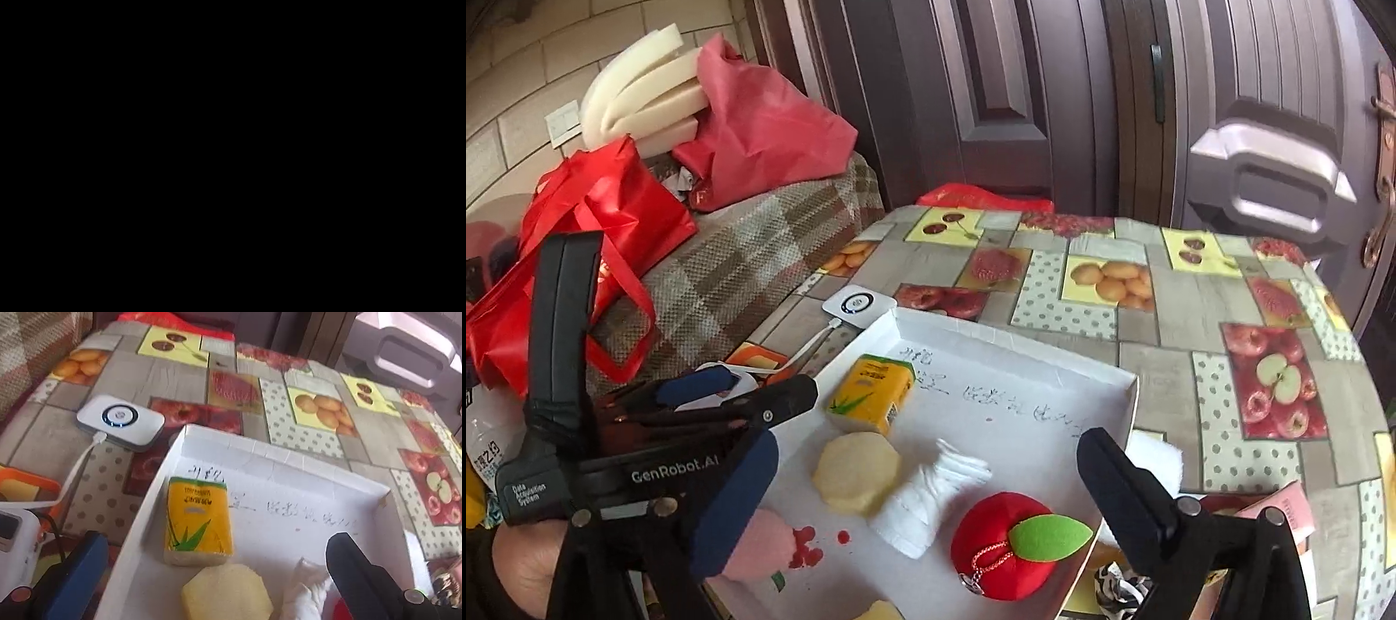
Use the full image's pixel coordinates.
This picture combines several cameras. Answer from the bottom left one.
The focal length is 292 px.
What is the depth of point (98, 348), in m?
0.431
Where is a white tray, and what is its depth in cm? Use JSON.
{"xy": [287, 459], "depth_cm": 30.0}
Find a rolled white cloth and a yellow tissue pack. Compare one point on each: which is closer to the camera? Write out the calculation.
Rolled white cloth: pixel (302, 612), depth: about 18.4 cm
Yellow tissue pack: pixel (198, 522), depth: about 22.4 cm
Compare the depths: 18.4 < 22.4
Answer: rolled white cloth
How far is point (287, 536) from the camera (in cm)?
26.9
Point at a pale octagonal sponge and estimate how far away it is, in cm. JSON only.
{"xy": [226, 608], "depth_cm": 18.5}
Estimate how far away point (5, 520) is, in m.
0.174
